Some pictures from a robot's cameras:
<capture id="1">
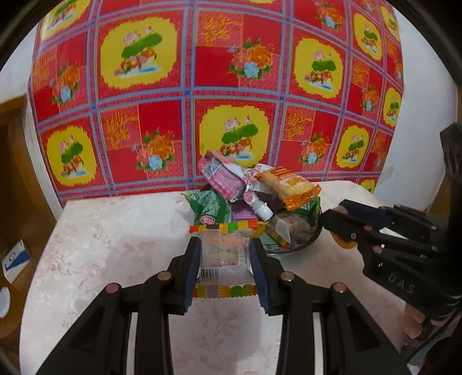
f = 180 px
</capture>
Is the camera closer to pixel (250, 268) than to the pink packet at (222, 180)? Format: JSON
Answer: {"answer": true}
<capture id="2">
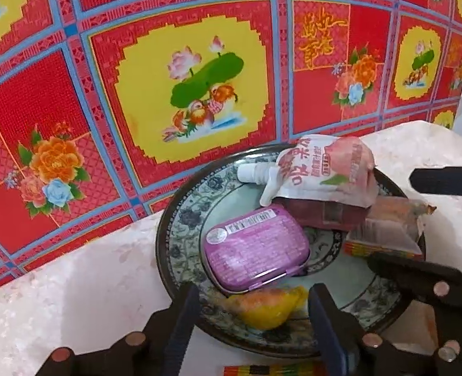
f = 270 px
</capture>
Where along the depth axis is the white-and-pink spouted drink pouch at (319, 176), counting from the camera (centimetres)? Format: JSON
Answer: {"answer_cm": 16.0}
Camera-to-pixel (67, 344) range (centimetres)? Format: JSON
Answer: {"answer_cm": 12.4}
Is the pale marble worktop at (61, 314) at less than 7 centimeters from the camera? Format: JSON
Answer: {"answer": false}
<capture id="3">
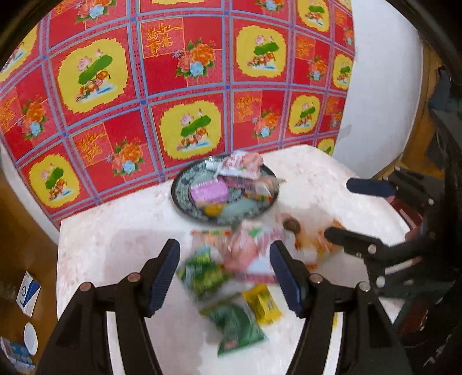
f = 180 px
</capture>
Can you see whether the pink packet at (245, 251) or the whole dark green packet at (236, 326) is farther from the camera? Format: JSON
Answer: {"answer": "pink packet"}
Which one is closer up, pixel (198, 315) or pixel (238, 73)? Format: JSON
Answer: {"answer": "pixel (198, 315)"}
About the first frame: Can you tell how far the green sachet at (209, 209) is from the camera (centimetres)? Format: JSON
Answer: {"answer_cm": 16.3}
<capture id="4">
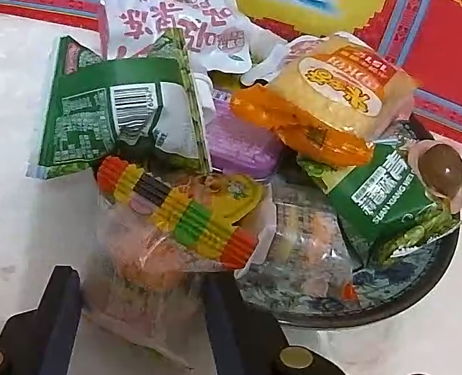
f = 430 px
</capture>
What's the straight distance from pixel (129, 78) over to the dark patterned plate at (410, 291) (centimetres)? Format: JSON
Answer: {"answer_cm": 12.6}
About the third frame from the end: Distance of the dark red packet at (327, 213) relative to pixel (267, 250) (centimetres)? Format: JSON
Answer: {"answer_cm": 4.6}
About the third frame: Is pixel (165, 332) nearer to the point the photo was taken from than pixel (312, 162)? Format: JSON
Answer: {"answer": true}
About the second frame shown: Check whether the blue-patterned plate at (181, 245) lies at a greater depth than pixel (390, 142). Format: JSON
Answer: {"answer": false}
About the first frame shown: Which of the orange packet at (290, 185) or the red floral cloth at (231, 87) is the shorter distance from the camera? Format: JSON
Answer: {"answer": "orange packet"}
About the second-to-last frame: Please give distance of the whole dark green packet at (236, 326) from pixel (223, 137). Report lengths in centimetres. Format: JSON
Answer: {"answer_cm": 31.6}
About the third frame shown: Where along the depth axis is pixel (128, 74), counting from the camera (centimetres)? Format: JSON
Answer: {"answer_cm": 18.6}
